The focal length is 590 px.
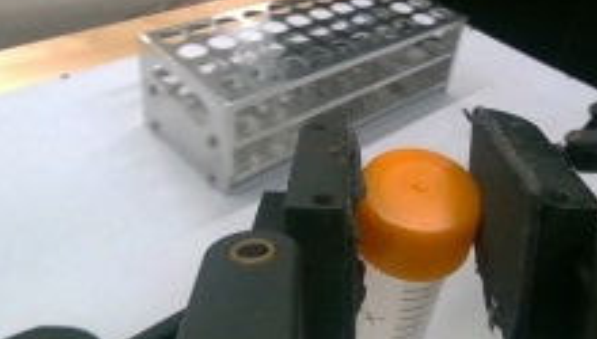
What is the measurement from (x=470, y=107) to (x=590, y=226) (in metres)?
0.452

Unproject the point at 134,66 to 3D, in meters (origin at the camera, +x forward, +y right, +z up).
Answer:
(0.512, -0.138, 0.088)

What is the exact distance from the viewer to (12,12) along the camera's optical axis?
2033 mm

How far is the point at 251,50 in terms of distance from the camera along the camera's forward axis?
15.79 inches

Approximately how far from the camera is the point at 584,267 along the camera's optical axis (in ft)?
0.243

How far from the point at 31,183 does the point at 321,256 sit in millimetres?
358

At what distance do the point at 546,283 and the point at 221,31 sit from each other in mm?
371

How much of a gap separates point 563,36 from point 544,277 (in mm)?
1247

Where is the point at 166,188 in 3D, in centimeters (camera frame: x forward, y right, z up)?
(39.8, -8.6, -1.2)

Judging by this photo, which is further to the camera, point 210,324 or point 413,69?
point 413,69

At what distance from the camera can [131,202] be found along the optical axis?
386mm

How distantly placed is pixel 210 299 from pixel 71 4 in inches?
89.73

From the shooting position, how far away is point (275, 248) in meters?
0.073

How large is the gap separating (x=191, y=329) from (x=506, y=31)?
1.368 metres

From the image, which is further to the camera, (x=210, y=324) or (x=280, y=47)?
(x=280, y=47)

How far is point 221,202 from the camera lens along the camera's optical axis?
0.392 meters

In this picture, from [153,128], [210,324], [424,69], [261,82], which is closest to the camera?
[210,324]

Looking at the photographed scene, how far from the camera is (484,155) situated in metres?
0.096

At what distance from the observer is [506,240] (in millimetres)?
83

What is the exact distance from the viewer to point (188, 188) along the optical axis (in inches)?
15.74

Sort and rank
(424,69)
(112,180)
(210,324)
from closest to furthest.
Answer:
1. (210,324)
2. (112,180)
3. (424,69)

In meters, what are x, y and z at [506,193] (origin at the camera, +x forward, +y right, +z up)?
(0.084, 0.030, -0.004)
